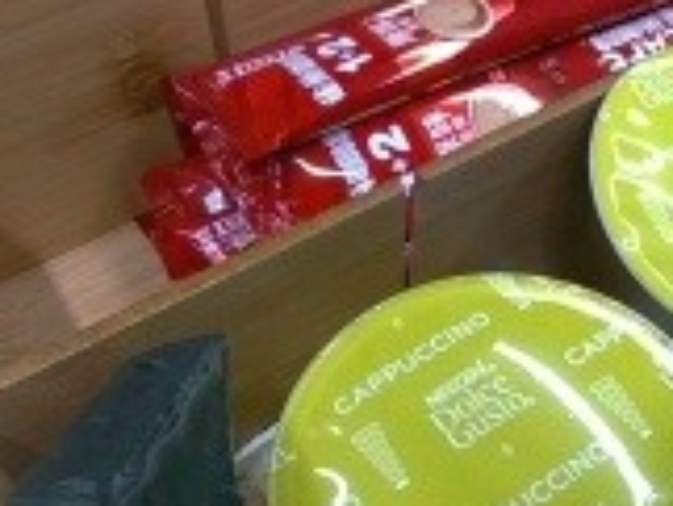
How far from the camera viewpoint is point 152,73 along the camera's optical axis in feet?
0.61

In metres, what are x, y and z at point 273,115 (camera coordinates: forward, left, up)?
(0.164, 0.010, 0.024)

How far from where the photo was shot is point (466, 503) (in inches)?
3.75

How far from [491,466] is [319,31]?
110mm

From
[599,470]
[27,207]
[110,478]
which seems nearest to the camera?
[110,478]

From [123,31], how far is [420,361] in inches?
3.94

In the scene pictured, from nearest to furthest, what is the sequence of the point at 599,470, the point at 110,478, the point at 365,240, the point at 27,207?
the point at 110,478, the point at 599,470, the point at 365,240, the point at 27,207

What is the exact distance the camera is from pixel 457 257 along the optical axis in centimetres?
15.4

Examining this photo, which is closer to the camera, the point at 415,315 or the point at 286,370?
the point at 415,315

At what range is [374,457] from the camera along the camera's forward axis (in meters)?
0.10

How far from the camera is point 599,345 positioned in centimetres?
9.8

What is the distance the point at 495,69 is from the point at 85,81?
0.254ft

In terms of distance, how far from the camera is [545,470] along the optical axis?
3.80 inches

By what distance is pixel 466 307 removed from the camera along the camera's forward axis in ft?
0.36

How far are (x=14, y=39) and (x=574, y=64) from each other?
0.10 metres

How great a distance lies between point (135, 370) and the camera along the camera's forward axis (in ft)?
0.29

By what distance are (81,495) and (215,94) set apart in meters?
0.12

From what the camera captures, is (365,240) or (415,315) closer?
(415,315)

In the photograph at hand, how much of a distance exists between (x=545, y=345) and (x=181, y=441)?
0.155ft

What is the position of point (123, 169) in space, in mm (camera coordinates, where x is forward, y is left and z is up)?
(201, 45, 17)

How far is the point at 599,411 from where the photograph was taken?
0.325 ft

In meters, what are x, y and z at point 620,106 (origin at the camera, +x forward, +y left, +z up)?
(0.137, -0.043, 0.022)
